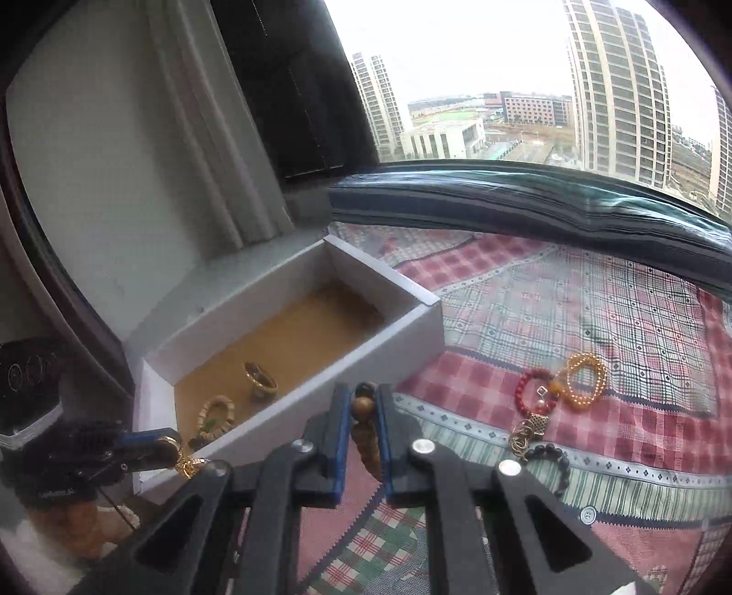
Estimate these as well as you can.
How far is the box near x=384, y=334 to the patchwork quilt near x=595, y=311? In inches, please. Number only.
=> 14.4
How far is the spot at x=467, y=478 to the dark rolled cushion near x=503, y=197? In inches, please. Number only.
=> 23.9
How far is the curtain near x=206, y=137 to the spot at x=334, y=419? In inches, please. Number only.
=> 39.1
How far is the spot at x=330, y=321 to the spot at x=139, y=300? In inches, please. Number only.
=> 32.9
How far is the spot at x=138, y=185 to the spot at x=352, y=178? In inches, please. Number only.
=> 30.9
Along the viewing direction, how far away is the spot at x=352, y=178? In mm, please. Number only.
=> 772
